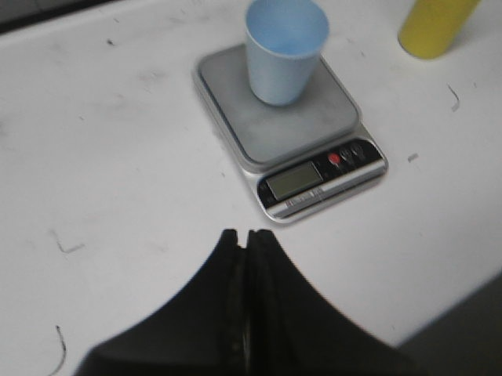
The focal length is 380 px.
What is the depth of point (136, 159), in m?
0.401
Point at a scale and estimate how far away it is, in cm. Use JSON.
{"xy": [306, 154], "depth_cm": 39.3}
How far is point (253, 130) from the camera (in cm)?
38.6
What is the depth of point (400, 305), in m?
0.356
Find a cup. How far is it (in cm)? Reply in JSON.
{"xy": [288, 30], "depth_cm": 35.9}
